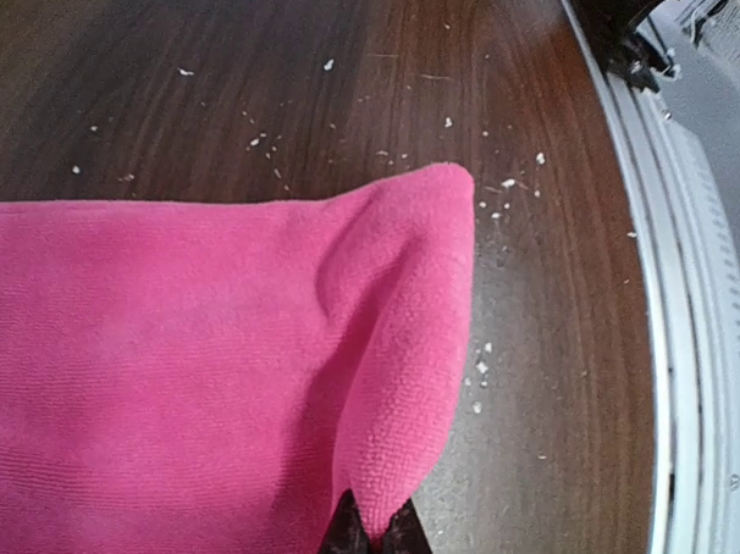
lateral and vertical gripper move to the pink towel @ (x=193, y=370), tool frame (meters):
left by 0.052, then up by 0.022
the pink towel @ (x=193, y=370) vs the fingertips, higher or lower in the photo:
higher
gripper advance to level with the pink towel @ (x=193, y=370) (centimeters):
2.8
